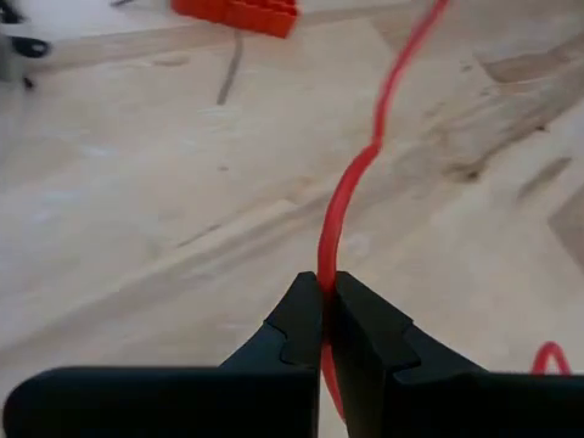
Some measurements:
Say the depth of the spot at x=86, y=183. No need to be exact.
0.14 meters.
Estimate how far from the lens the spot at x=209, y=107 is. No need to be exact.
0.18 meters.
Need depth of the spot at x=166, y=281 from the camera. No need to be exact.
0.14 meters.
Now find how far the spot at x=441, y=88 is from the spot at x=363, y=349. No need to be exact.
0.24 meters.
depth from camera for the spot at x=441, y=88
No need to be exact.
0.27 meters.
